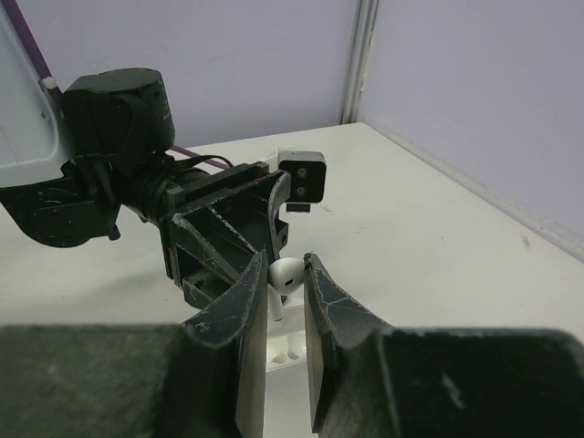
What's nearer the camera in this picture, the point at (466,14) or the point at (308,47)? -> point at (466,14)
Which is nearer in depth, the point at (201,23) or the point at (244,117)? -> point at (201,23)
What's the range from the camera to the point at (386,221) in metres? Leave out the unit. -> 0.527
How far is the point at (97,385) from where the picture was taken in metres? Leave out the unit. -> 0.031
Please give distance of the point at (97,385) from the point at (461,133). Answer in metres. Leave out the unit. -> 0.677
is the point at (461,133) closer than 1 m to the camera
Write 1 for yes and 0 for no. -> 1
